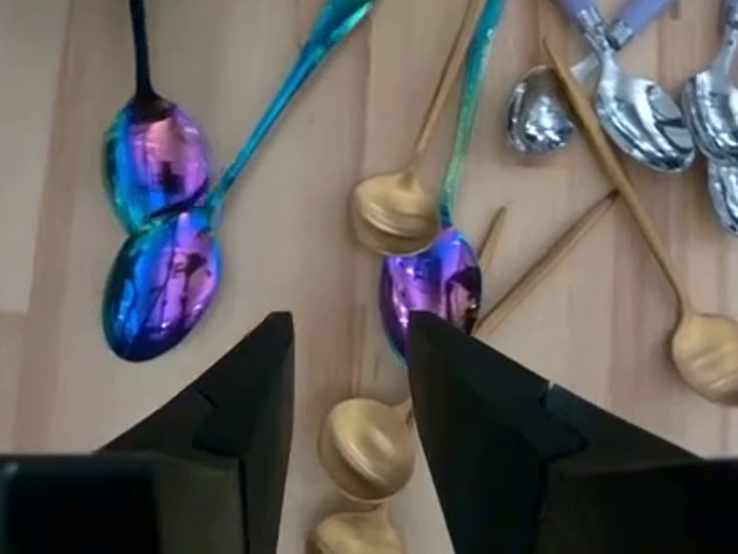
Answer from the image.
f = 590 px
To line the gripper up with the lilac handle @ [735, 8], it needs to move 0.190m right.
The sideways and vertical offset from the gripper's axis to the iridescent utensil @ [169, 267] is 0.064m left and 0.039m down.
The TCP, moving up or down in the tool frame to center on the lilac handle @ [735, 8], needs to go 0.059m up.
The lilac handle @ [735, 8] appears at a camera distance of 0.271m.
